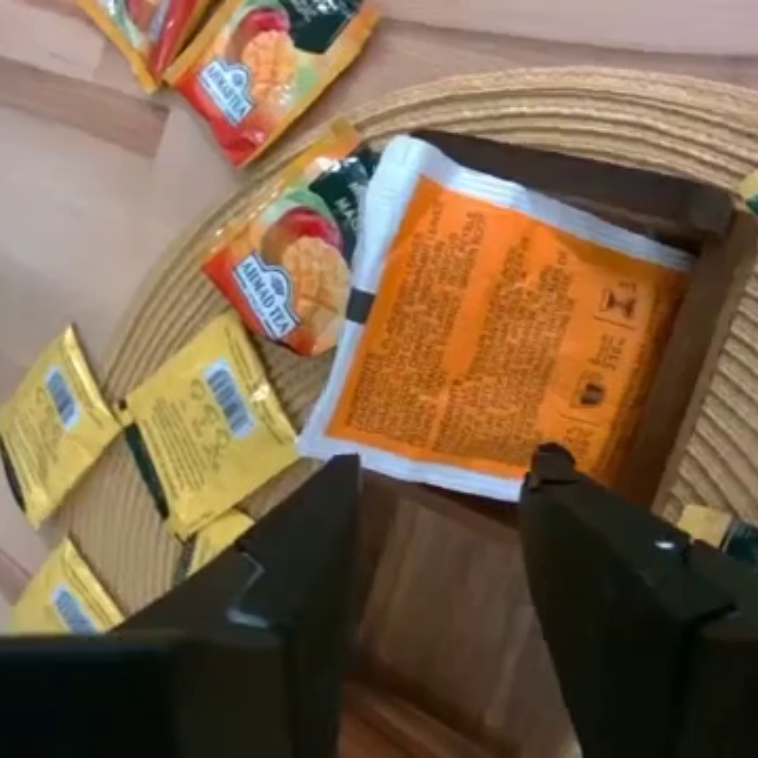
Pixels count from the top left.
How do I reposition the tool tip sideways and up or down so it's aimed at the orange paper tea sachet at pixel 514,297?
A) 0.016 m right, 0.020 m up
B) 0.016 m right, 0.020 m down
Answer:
A
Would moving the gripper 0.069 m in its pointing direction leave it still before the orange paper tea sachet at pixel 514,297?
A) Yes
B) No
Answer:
B
